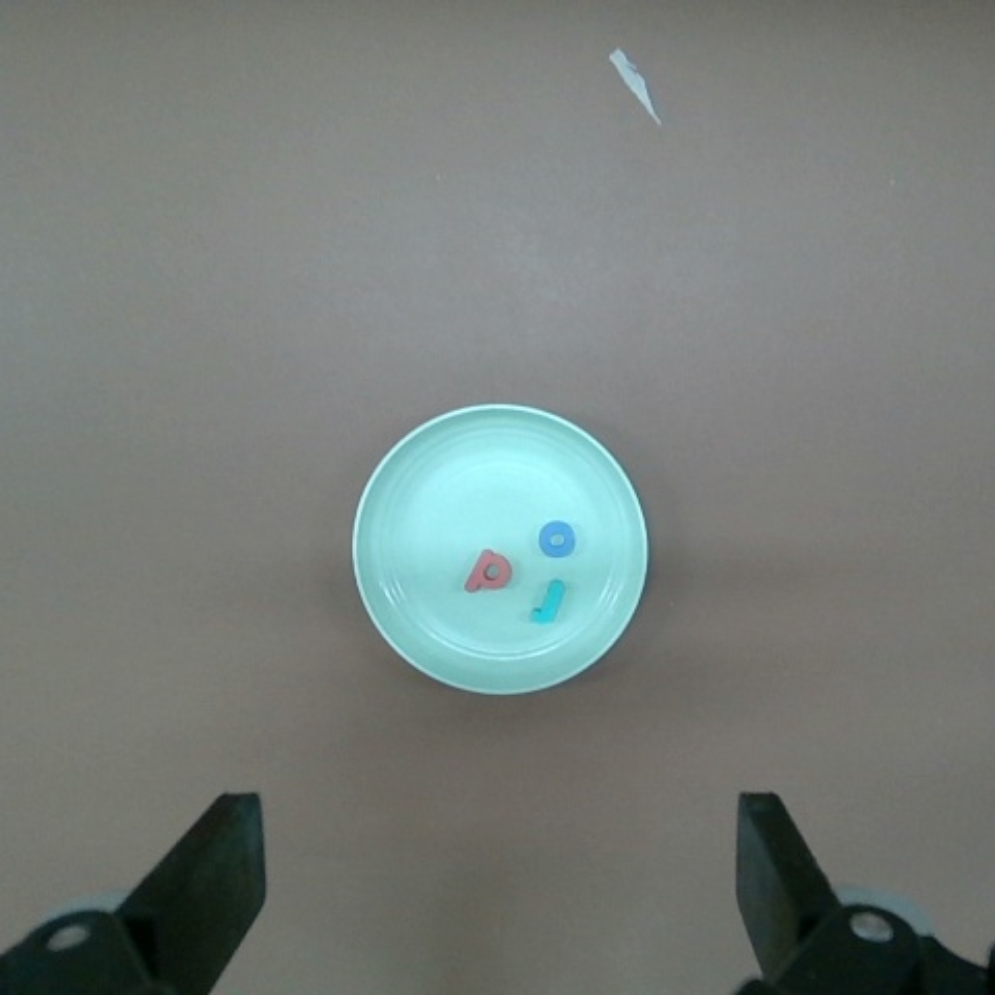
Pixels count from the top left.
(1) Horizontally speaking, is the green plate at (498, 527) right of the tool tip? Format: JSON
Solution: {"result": false}
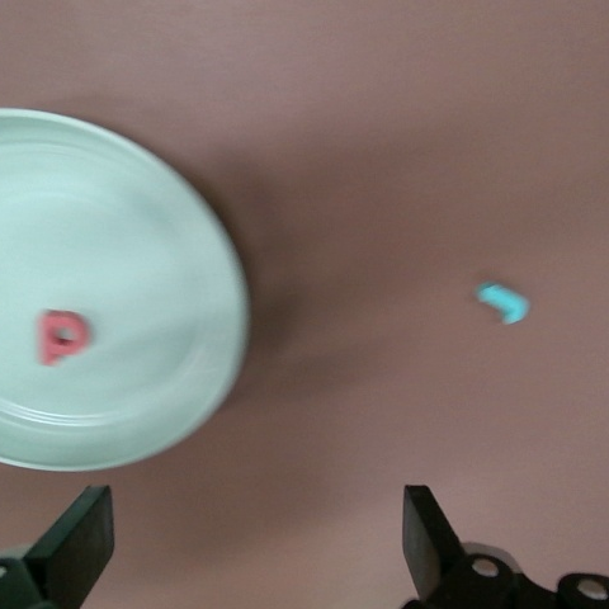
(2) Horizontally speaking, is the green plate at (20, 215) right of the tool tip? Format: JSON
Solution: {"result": false}
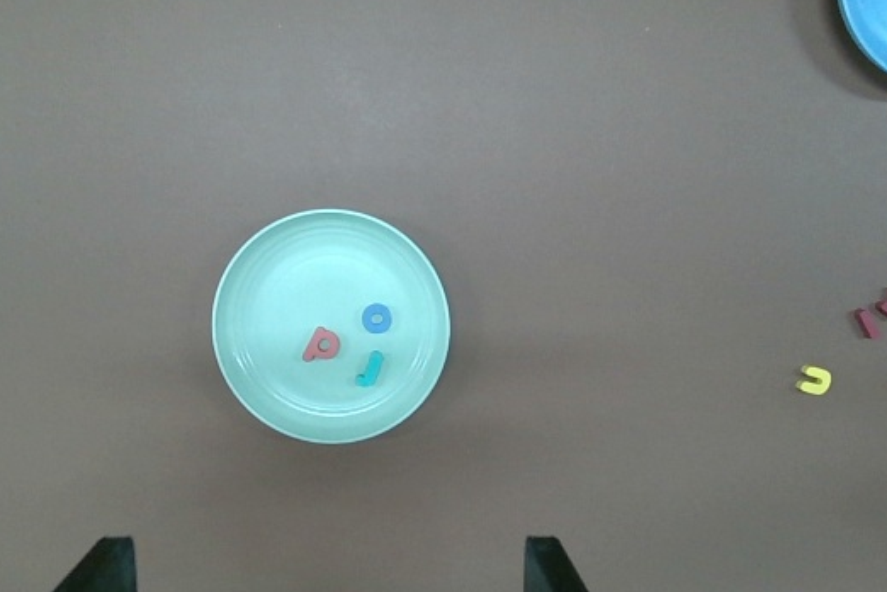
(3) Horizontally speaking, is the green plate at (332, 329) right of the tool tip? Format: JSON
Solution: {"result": false}
